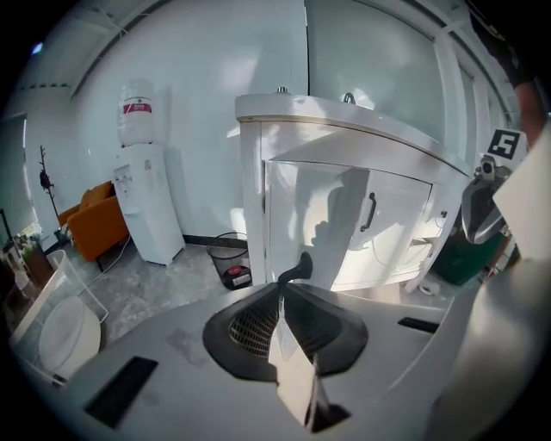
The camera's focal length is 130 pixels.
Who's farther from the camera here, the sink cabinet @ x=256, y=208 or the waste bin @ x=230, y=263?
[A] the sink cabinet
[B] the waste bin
[B]
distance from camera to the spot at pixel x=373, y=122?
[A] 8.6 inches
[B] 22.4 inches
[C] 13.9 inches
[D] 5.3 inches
[A]
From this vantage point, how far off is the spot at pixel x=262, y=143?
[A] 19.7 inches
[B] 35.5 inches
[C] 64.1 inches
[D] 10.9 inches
[D]
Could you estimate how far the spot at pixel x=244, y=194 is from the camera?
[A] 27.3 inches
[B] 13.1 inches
[B]
